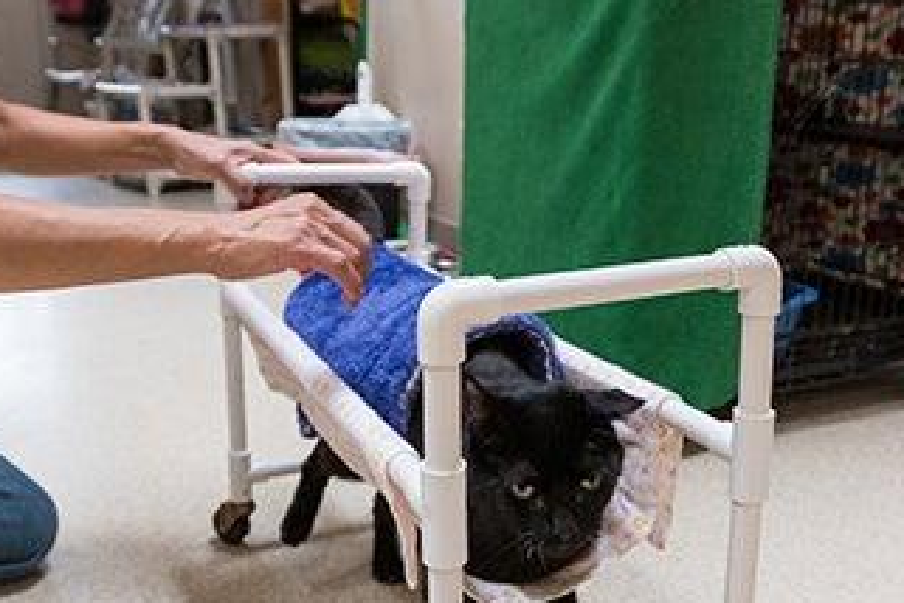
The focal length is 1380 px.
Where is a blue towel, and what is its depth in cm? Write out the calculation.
Pixel: (392, 333)
Opposite edges: (288, 322), (553, 353)
Size in the image = sqrt((553 - 288)**2 + (353 - 322)**2) = 267 px
True size ~ 20.4 cm
Depth = focal length * true size / size in the image = 1380 * 20.4 / 267 = 105.4 cm
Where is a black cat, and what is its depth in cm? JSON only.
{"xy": [511, 522], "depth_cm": 89.8}
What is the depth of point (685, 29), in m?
1.532
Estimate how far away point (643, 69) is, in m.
1.541
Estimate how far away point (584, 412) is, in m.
0.896
